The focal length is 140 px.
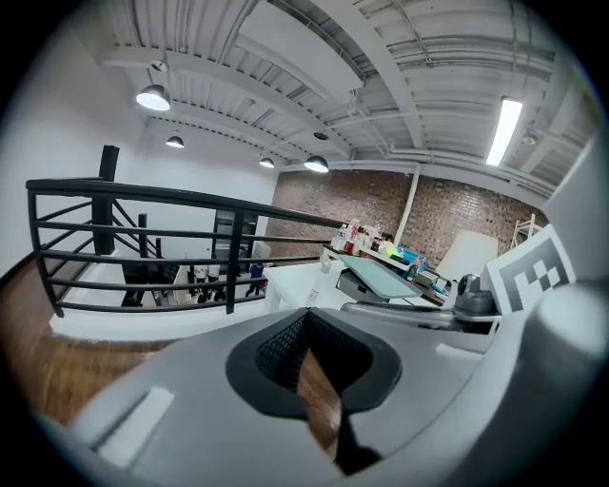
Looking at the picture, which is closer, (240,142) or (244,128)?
(244,128)

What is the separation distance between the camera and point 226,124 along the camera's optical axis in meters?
2.902

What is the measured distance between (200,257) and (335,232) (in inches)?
205.69

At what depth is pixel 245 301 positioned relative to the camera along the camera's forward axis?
1.050 m

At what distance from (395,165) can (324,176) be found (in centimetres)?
219.6

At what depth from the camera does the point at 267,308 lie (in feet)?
1.992

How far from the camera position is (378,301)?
0.431 m

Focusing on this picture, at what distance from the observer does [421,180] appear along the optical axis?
2318 mm

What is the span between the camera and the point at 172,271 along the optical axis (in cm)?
395.4

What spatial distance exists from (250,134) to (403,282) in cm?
472.4

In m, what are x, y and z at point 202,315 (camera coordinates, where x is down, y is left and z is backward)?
(0.560, 0.762, -0.864)

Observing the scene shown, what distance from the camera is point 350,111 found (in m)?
1.671

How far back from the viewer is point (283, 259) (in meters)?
1.182

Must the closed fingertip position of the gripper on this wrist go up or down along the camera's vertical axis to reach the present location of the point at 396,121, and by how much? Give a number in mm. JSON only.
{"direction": "up", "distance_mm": 2143}

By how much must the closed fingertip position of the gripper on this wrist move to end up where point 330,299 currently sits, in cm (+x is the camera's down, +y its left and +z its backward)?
(14.9, -8.2, -35.9)

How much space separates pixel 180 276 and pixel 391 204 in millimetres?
5347

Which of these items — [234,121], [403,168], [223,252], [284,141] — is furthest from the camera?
[223,252]

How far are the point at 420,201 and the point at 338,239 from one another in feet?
8.027

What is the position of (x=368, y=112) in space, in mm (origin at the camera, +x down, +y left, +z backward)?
(-2084, -1043, -1759)

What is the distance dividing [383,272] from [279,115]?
379.7cm

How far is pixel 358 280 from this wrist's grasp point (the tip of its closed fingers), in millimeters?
464

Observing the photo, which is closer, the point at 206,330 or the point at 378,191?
the point at 206,330

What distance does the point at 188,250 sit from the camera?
4.605m

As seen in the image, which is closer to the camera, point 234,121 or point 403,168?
point 403,168

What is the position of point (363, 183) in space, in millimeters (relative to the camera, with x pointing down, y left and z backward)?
(-1451, -1474, -3340)

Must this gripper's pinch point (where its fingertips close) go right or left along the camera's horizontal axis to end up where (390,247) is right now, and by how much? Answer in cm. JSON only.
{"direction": "right", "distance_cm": 62.8}

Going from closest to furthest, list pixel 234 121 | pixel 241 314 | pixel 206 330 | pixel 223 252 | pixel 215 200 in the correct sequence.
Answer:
pixel 215 200
pixel 206 330
pixel 241 314
pixel 234 121
pixel 223 252
